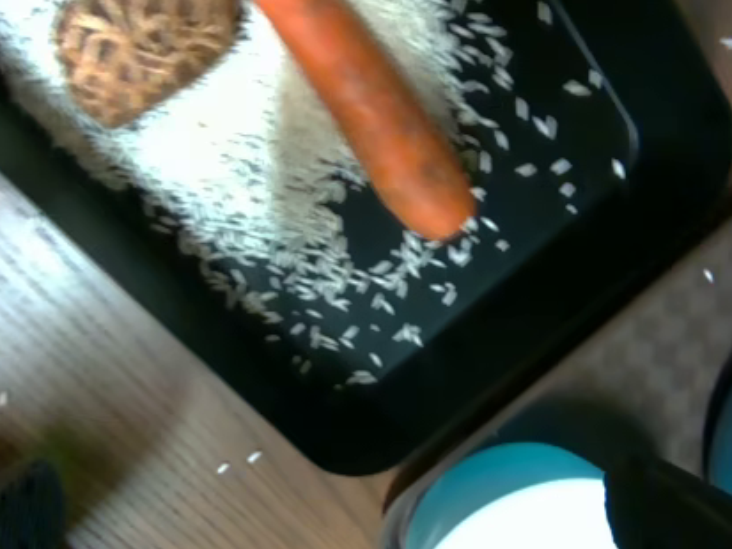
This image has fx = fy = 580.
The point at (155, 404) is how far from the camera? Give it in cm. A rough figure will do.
I'd estimate 23 centimetres.
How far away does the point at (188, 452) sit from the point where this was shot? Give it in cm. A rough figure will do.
Roughly 24 centimetres from the viewpoint.
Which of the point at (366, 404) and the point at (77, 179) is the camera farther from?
The point at (366, 404), I'd say.
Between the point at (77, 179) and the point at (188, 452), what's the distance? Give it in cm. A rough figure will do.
Just about 12 centimetres.
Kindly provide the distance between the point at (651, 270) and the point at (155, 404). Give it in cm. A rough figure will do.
It comes to 22 centimetres.
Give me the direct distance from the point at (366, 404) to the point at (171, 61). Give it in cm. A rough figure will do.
~15 centimetres
